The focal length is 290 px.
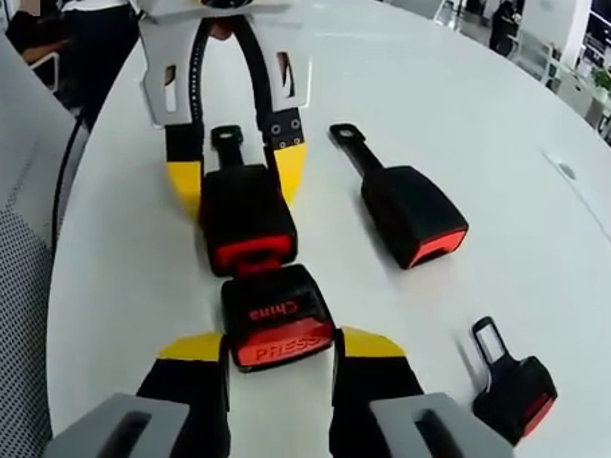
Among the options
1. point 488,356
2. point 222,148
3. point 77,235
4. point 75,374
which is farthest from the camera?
point 222,148

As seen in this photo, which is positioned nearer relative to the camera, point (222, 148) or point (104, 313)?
point (104, 313)

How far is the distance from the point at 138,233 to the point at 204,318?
0.083 metres

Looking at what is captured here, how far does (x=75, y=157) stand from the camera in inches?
8.70

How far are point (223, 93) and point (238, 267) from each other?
0.250 metres

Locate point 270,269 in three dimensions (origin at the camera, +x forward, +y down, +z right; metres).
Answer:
(0.148, 0.021, -0.018)

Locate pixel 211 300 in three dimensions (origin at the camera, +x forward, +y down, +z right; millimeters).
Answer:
(156, 42, -54)

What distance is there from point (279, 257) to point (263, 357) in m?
0.059

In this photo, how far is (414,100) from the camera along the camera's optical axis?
343 millimetres

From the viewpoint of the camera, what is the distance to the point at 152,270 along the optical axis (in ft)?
0.530

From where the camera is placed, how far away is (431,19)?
95.1 cm

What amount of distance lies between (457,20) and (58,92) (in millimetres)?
5939

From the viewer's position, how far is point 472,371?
140 mm

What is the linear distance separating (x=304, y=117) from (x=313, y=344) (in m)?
0.232

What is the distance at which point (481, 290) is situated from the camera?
0.176 m

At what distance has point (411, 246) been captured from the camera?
16.4cm

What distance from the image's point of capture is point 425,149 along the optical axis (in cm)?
27.2

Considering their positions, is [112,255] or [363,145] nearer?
[112,255]

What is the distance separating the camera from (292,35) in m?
0.139

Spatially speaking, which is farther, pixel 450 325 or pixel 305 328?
pixel 450 325

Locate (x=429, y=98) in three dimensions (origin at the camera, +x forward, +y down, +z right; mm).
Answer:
(353, -182, 184)

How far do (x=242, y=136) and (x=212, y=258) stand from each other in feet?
0.462

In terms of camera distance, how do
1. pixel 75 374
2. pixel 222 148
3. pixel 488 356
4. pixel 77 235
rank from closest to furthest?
pixel 75 374
pixel 488 356
pixel 77 235
pixel 222 148
